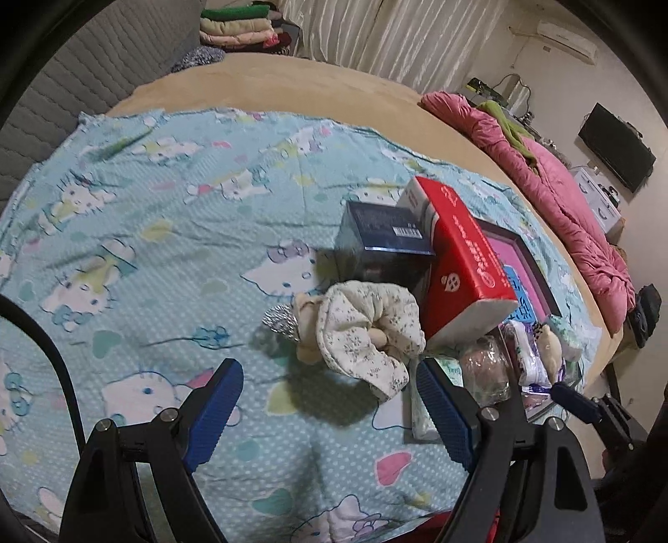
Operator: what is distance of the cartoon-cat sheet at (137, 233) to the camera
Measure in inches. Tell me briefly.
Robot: The range from the camera to the cartoon-cat sheet at (137, 233) is 8.3 in.
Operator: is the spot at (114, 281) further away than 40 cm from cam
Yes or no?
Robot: no
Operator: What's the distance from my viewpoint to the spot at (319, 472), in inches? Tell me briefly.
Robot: Along the camera's viewing axis, the spot at (319, 472) is 5.9 in out.
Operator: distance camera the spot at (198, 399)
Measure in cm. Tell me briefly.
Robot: From the viewpoint of this photo, the spot at (198, 399) is 8.0 cm away.
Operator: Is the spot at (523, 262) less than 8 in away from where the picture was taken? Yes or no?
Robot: no
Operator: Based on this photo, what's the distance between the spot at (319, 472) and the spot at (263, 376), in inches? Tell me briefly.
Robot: The spot at (319, 472) and the spot at (263, 376) are 3.3 in apart.
